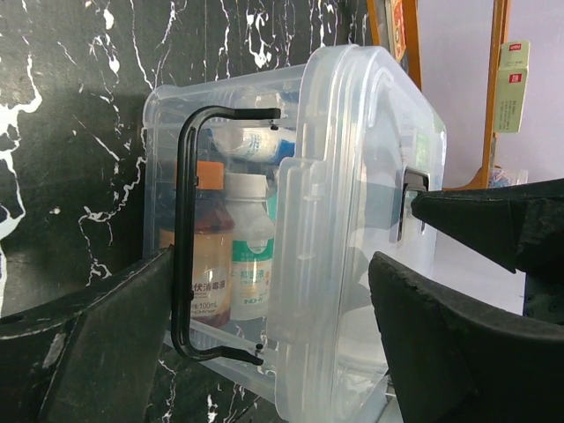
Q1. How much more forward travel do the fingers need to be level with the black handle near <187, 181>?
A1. 0.6 in

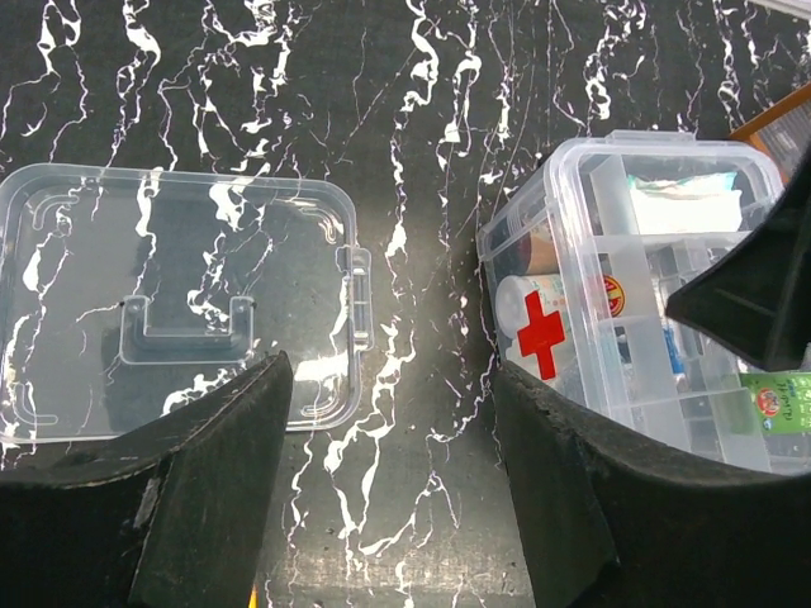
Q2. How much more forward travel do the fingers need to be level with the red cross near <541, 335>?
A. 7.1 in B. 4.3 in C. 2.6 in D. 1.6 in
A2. B.

